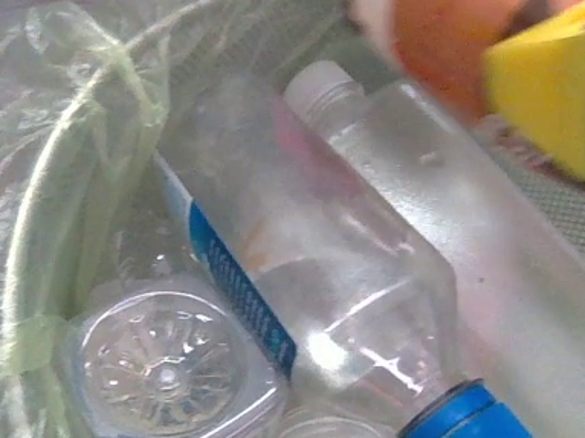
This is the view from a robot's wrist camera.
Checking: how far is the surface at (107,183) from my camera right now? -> 18.4 centimetres.
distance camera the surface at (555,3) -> 15.7 centimetres.
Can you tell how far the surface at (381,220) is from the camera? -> 18.4 centimetres.
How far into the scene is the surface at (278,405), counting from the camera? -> 17.1 centimetres.
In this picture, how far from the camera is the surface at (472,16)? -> 16.3 centimetres.
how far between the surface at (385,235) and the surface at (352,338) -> 3.4 centimetres.
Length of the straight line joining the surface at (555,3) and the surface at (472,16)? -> 1.9 centimetres.
